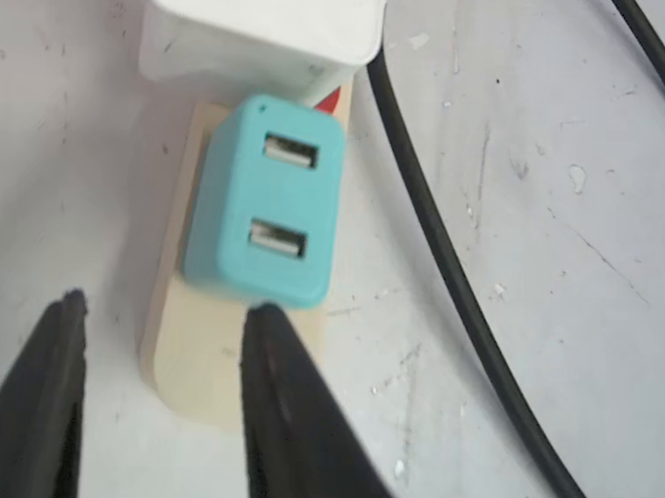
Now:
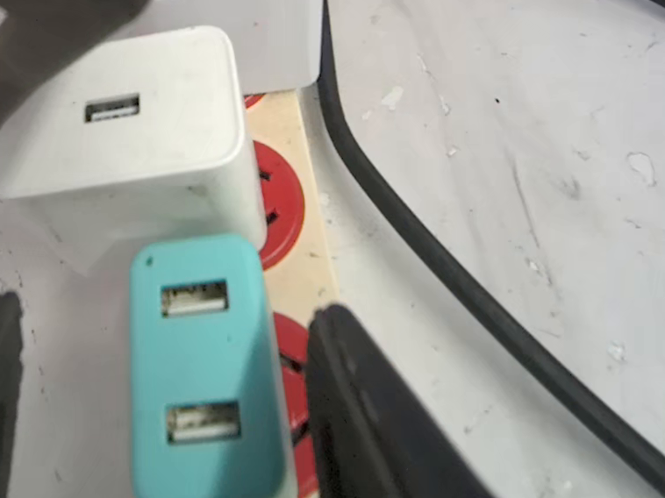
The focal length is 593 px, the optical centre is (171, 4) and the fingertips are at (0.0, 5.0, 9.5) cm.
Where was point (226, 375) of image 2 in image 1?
[302, 214]
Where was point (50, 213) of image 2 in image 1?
[184, 32]
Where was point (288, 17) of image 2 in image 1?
out of view
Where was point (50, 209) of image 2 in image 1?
[187, 30]
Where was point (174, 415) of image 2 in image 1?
[253, 224]
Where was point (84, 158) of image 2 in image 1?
[238, 4]
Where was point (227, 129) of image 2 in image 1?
[367, 37]
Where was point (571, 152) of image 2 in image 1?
[533, 144]
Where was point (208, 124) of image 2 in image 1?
[351, 25]
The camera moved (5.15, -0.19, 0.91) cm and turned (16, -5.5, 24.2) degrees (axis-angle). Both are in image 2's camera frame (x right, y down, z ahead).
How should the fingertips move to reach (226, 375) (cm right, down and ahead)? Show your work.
In image 1: (302, 214)
Lens distortion: small
Without the rotation = (302, 214) rotated by (-16, 5.5, -24.2) degrees = (513, 329)
Disparity in x = 513 - 226 = 287 px
Pixels from centre = 513 - 171 = 342 px
Depth = (focal length * move right - pixels from centre * move ahead) / disparity = (593 * 5.15 - 342 * 0.91) / 287 = (3053.95 - 311.22) / 287 = 2742.73 / 287 = 9.6 cm
Right of the camera ~ 0.9 cm
Down from the camera ~ 5.6 cm
From the fingertips = (right, down, depth) - fingertips = (0.9, 5.6, 9.6) - (0.0, 5.0, 9.5) = (0.9, 0.6, 0.1) cm
Between the fingers? yes
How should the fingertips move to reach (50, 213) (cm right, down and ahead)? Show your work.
In image 1: (184, 32)
Lens distortion: small
Without the rotation = (184, 32) rotated by (-16, 5.5, -24.2) degrees = (289, 180)
Disparity in x = 289 - 50 = 239 px
Pixels from centre = 289 - 171 = 118 px
Depth = (focal length * move right - pixels from centre * move ahead) / disparity = (593 * 5.15 - 118 * 0.91) / 239 = (3053.95 - 107.38) / 239 = 2946.57 / 239 = 12.3 cm
Right of the camera ~ -2.5 cm
Down from the camera ~ 4.1 cm
From the fingertips = (right, down, depth) - fingertips = (-2.5, 4.1, 12.3) - (0.0, 5.0, 9.5) = (-2.5, -0.9, 2.8) cm
Between the fingers? no
